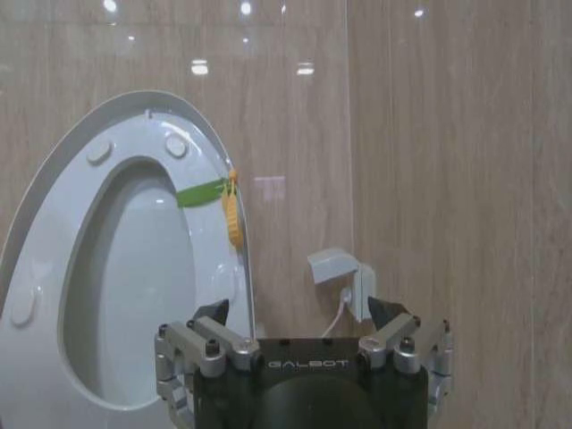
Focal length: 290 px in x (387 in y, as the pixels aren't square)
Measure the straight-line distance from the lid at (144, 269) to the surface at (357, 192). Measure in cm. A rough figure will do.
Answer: Approximately 56 cm.
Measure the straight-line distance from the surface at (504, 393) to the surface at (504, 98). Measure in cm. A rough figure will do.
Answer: Approximately 27 cm.
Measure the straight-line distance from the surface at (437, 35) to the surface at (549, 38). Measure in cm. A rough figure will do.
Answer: Approximately 20 cm.
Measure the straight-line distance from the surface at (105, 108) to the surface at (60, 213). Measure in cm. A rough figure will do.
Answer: Approximately 17 cm.
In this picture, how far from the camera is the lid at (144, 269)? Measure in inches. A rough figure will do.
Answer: Approximately 20 in.
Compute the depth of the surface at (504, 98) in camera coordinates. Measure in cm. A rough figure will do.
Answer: Approximately 34 cm.
